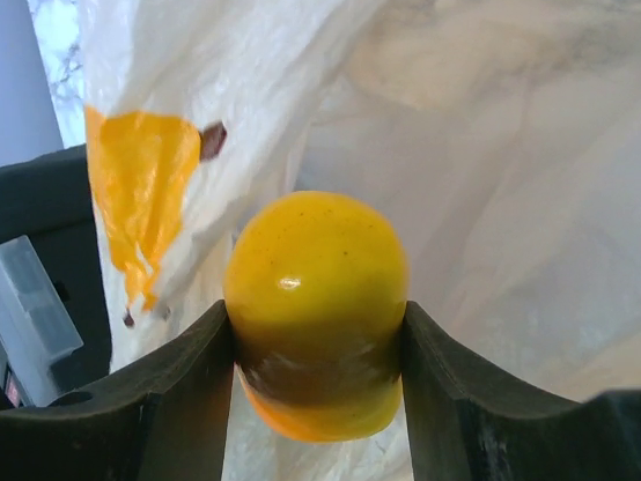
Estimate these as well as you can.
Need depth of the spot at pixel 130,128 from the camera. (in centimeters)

15.8 centimeters

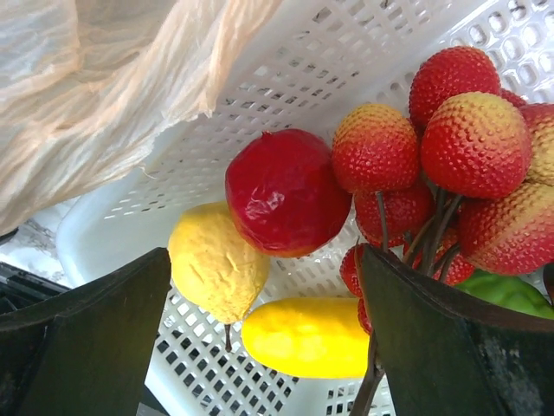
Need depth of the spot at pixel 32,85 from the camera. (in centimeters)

7.9 centimeters

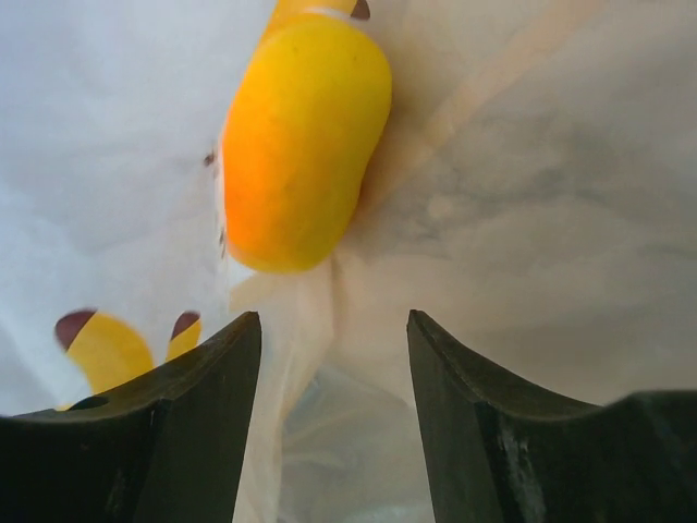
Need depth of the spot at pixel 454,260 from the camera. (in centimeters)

15.9 centimeters

